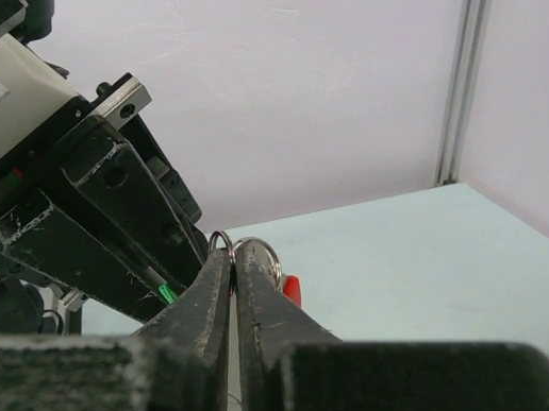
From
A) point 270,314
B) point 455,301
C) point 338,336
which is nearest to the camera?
point 270,314

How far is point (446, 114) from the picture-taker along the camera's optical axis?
885 mm

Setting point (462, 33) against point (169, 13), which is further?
point (462, 33)

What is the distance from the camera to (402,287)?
0.64 meters

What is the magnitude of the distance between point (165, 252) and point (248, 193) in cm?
67.4

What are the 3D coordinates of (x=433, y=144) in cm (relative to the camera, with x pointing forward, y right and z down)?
(91.6, 30.6, -11.8)

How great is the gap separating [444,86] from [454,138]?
102 mm

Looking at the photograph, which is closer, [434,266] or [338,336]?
[338,336]

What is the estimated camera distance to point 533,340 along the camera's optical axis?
558 millimetres

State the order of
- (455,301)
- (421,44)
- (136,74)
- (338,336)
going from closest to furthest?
(338,336) < (455,301) < (136,74) < (421,44)

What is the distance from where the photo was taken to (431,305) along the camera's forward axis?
0.61m

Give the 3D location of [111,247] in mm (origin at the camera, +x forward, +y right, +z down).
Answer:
(154, -57, 15)

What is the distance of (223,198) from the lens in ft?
2.69

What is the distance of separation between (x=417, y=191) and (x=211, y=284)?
0.81 m

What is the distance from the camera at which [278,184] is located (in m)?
0.85

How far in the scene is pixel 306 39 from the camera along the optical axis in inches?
28.90

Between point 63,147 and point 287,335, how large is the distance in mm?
99

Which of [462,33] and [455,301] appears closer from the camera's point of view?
[455,301]

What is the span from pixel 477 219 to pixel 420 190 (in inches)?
7.37

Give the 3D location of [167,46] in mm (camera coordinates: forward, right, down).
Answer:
(670, -160, -238)

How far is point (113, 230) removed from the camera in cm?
15.4

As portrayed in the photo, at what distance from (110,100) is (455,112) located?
82.7 cm

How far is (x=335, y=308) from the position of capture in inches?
23.92
